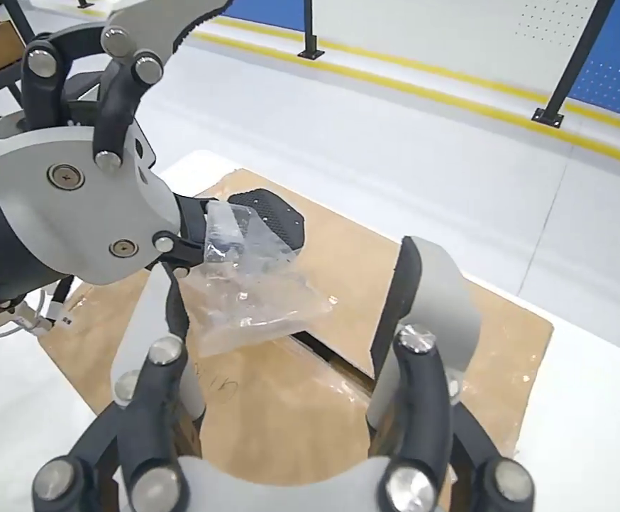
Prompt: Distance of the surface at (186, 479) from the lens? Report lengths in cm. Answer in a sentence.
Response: Relative to the camera, the surface at (186, 479) sits at a depth of 6.3 centimetres.

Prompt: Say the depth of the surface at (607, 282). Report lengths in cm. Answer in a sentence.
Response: The surface at (607, 282) appears at a camera distance of 116.0 centimetres.

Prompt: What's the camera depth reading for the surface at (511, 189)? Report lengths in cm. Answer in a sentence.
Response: The distance between the camera and the surface at (511, 189) comes out to 143.7 centimetres.

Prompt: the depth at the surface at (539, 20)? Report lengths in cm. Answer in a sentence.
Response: Relative to the camera, the surface at (539, 20) sits at a depth of 149.7 centimetres.

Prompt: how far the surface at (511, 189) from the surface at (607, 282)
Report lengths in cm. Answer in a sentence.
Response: As the crow flies, the surface at (511, 189) to the surface at (607, 282) is 48.8 centimetres.

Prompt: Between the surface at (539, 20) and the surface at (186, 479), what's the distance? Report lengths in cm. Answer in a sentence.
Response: As the crow flies, the surface at (539, 20) to the surface at (186, 479) is 210.3 centimetres.

